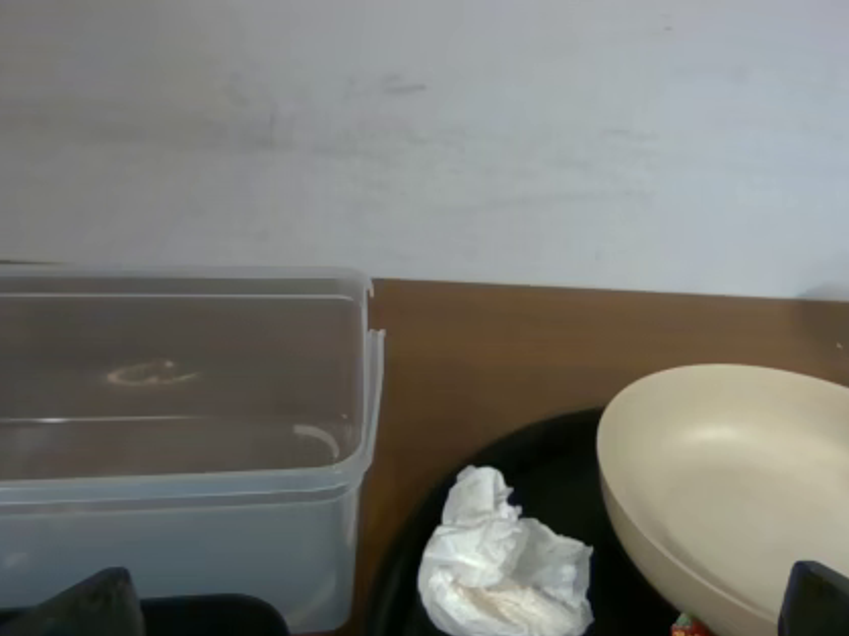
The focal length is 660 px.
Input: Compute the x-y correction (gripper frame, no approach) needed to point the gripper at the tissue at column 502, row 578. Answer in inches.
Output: right 0.5 inches, then down 5.5 inches
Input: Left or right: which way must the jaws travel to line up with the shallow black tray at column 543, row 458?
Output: right
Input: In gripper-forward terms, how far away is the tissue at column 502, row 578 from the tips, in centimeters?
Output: 15.0 centimeters
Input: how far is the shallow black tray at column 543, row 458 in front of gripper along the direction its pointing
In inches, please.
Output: 10.2 inches
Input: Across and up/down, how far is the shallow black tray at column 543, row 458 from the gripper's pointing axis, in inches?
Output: right 1.7 inches, then down 5.9 inches
